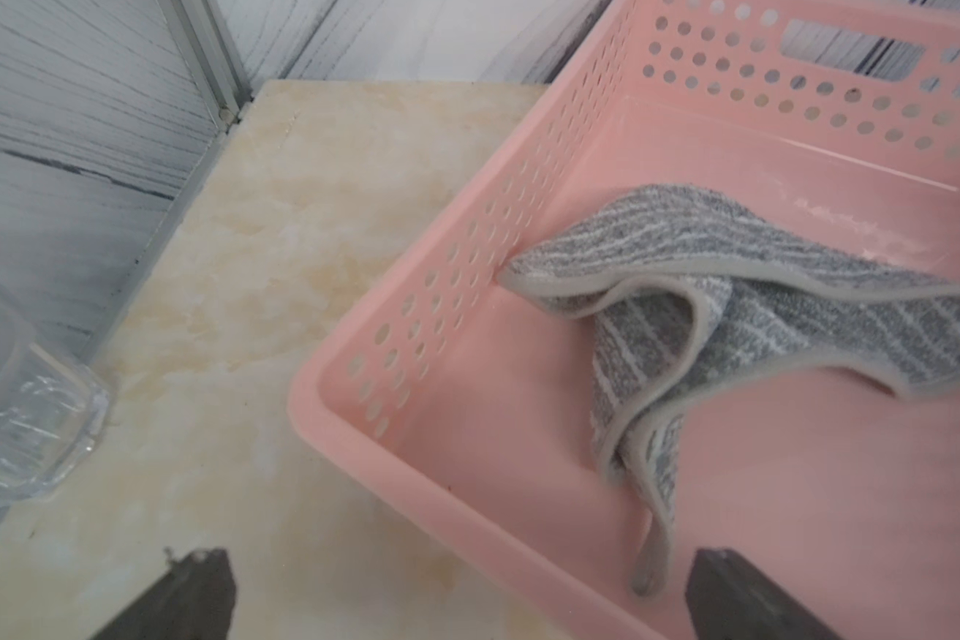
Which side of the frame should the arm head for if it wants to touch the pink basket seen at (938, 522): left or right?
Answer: right
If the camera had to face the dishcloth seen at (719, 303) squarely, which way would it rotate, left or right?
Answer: right
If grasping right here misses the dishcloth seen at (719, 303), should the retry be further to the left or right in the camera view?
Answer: right
